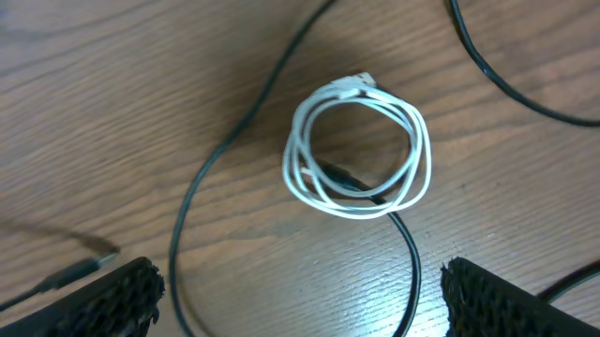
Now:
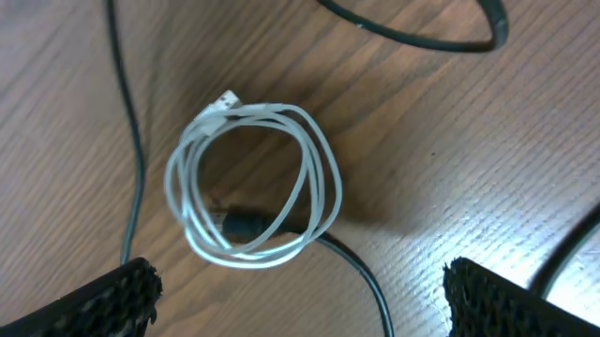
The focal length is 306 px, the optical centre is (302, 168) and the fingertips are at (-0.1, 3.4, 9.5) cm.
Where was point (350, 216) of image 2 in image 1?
[418, 205]
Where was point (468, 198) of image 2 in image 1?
[510, 225]
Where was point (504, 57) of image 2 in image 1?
[574, 137]
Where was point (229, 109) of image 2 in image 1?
[363, 86]
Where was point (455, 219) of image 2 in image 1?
[495, 236]
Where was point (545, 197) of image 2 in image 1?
[562, 244]
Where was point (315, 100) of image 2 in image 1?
[427, 109]
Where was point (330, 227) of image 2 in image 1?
[406, 208]
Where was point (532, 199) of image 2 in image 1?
[554, 242]
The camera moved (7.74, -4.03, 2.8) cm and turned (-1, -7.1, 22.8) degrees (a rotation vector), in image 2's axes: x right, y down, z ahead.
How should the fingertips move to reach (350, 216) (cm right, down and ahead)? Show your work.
Same point in image 1: (418, 205)
Lens distortion: small
Without the rotation = (418, 205) rotated by (1, 7.1, -22.8) degrees = (467, 143)
Disparity in x = 467 - 350 = 117 px
Pixels from centre = 467 - 302 = 165 px
Depth = (focal length * move right - pixels from centre * move ahead) / disparity = (306 * 7.74 - 165 * 2.8) / 117 = (2368.44 - 462) / 117 = 1906.44 / 117 = 16.3 cm
Right of the camera = (x - centre x) * depth / focal length = (350 - 302) * 16.3 / 306 = 2.6 cm
Down from the camera = (y - centre y) * depth / focal length = (216 - 168) * 16.3 / 306 = 2.6 cm
Offset = (right, down, depth) - fingertips = (2.6, 2.6, 16.3) - (-0.1, 3.4, 9.5) = (2.7, -0.8, 6.8) cm
Between the fingers? no
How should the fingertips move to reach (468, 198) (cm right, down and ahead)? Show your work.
Same point in image 1: (510, 225)
Lens distortion: small
Without the rotation = (510, 225) rotated by (1, 7.1, -22.8) degrees = (576, 124)
Disparity in x = 576 - 468 = 108 px
Pixels from centre = 576 - 302 = 274 px
Depth = (focal length * move right - pixels from centre * move ahead) / disparity = (306 * 7.74 - 274 * 2.8) / 108 = (2368.44 - 767.2) / 108 = 1601.24 / 108 = 14.8 cm
Right of the camera = (x - centre x) * depth / focal length = (468 - 302) * 14.8 / 306 = 8.0 cm
Down from the camera = (y - centre y) * depth / focal length = (198 - 168) * 14.8 / 306 = 1.5 cm
Offset = (right, down, depth) - fingertips = (8.0, 1.5, 14.8) - (-0.1, 3.4, 9.5) = (8.1, -1.9, 5.3) cm
Between the fingers? no
